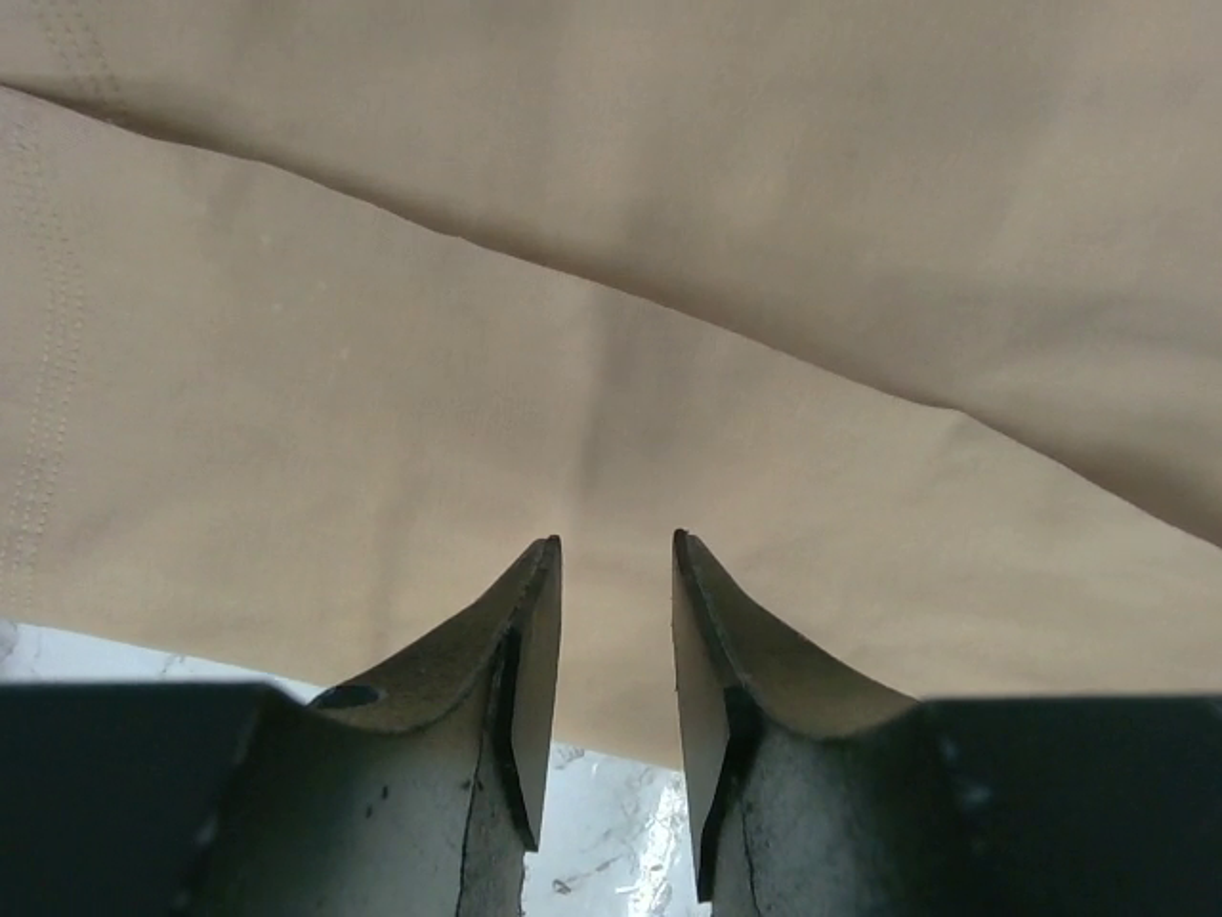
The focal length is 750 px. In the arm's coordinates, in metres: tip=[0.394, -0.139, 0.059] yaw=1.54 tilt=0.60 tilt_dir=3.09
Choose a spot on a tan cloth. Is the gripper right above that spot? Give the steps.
Tan cloth: at (294, 411)
Spot straight below the gripper: (612, 486)
Error right in the picture ≈ -0.075 m
Error up in the picture ≈ 0.022 m
Picture right, in the arm's axes = (cos(yaw), sin(yaw)) = (cos(1.54), sin(1.54)) = (0.031, 1.000)
Picture up, in the arm's axes = (-sin(yaw), cos(yaw)) = (-1.000, 0.031)
Move = error right · picture right + error up · picture up = -0.075 · (0.031, 1.000) + 0.022 · (-1.000, 0.031) = (-0.024, -0.074) m
Goal = tip + move = (0.394, -0.139) + (-0.024, -0.074) = (0.370, -0.213) m
Distance to move = √((-0.024)² + (-0.074)²) = 0.078 m
Lined up (within 0.02 m)? 0.078 ≥ 0.02, so no
